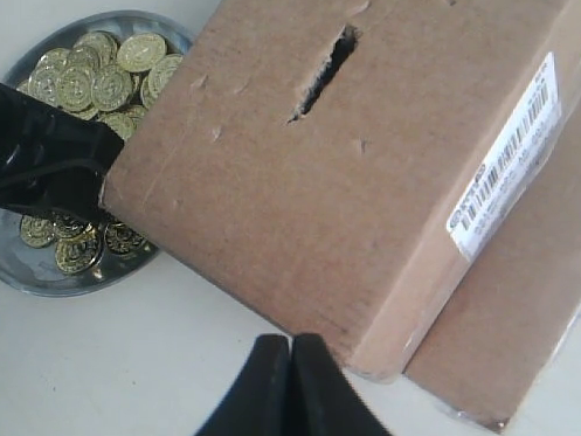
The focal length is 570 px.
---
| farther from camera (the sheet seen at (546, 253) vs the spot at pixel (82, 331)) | The spot at pixel (82, 331) |
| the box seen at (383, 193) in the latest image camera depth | 20.5 cm |
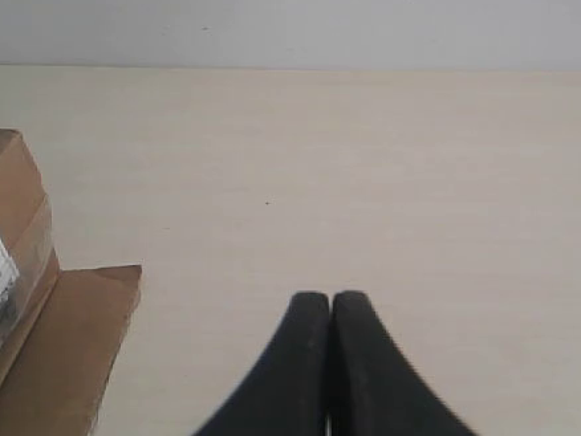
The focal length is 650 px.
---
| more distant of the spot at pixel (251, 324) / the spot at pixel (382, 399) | The spot at pixel (251, 324) |
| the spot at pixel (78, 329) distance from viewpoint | 38.8 cm |
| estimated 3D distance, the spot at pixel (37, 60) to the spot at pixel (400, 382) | 70.0 cm |
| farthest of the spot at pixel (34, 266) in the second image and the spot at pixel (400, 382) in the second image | The spot at pixel (34, 266) in the second image |
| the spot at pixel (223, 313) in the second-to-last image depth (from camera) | 32.9 cm |
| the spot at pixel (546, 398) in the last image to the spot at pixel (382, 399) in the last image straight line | 30.5 cm |
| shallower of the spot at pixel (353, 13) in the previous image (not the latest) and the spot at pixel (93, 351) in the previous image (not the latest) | The spot at pixel (353, 13) in the previous image (not the latest) |
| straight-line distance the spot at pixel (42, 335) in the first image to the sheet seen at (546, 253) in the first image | 29.6 cm |
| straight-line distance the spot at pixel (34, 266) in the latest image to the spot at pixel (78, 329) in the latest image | 4.4 cm |
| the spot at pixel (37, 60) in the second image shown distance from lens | 69.9 cm |
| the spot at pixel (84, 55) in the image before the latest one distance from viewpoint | 41.0 cm |
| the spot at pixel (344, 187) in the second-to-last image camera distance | 21.0 cm |
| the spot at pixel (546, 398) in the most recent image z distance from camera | 35.2 cm |
